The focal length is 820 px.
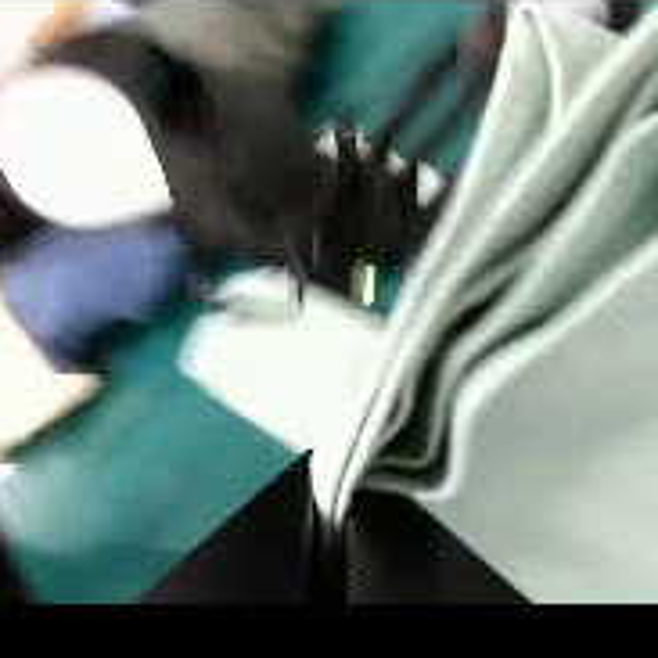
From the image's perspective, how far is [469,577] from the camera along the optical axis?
0.110 meters

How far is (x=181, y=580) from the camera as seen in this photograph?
4.28 inches

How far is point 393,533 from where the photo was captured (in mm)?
124

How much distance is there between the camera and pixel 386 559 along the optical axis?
0.116 meters

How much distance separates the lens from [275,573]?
11.1cm
